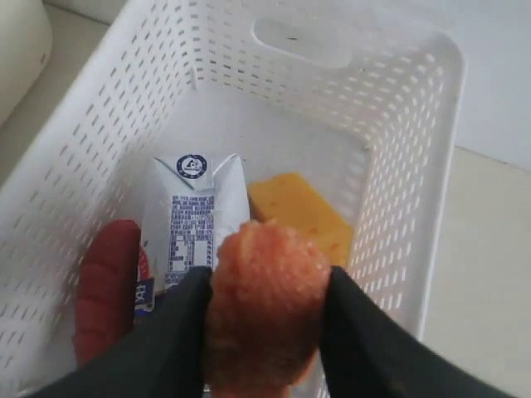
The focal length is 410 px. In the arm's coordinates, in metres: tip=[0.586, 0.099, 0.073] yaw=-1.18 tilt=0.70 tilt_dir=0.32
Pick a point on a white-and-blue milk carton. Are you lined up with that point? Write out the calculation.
White-and-blue milk carton: pixel (192, 215)
Spot straight below the gripper: (269, 297)
Gap right in the picture ≈ -0.029 m
Gap up in the picture ≈ 0.037 m
Picture right, in the arm's axes = (cos(yaw), sin(yaw)) = (cos(-1.18), sin(-1.18)) = (0.381, -0.925)
Picture up, in the arm's axes = (-sin(yaw), cos(yaw)) = (0.925, 0.381)
Move = gap right · picture right + gap up · picture up = -0.029 · (0.381, -0.925) + 0.037 · (0.925, 0.381) = (0.023, 0.041) m
New position = tip + move = (0.586, 0.099) + (0.023, 0.041) = (0.609, 0.140) m
Distance to move = √(0.023² + 0.041²) = 0.047 m
Lined up (within 0.02 m)? 0.047 ≥ 0.02, so no
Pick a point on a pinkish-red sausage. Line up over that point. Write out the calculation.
Pinkish-red sausage: pixel (265, 283)
Spot straight below the gripper: (269, 297)
Gap right in the picture ≈ -0.003 m
Gap up in the picture ≈ 0.001 m
Picture right, in the arm's axes = (cos(yaw), sin(yaw)) = (cos(-1.18), sin(-1.18)) = (0.381, -0.925)
Picture up, in the arm's axes = (-sin(yaw), cos(yaw)) = (0.925, 0.381)
Move = gap right · picture right + gap up · picture up = -0.003 · (0.381, -0.925) + 0.001 · (0.925, 0.381) = (0.000, 0.003) m
New position = tip + move = (0.586, 0.099) + (0.000, 0.003) = (0.586, 0.102) m
Distance to move = √(0.000² + 0.003²) = 0.003 m
Lined up before the move (within 0.02 m)? 0.003 < 0.02, so yes
